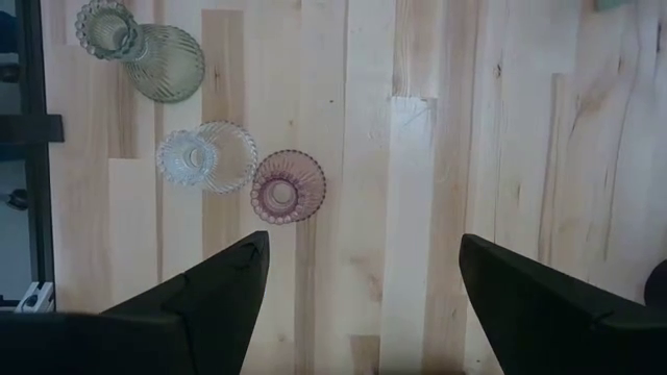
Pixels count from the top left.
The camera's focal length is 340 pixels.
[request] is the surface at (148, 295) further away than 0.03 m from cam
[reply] yes
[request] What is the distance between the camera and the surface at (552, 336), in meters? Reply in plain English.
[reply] Looking through the camera, the surface at (552, 336) is about 0.067 m away.
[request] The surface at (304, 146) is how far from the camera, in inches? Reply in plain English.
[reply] The camera is separated from the surface at (304, 146) by 12.5 in.
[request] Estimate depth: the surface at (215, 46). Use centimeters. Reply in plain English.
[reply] The camera is separated from the surface at (215, 46) by 30.7 cm.
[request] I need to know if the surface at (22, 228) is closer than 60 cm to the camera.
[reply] yes
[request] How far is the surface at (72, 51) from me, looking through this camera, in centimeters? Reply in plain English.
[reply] The depth of the surface at (72, 51) is 30.2 cm.
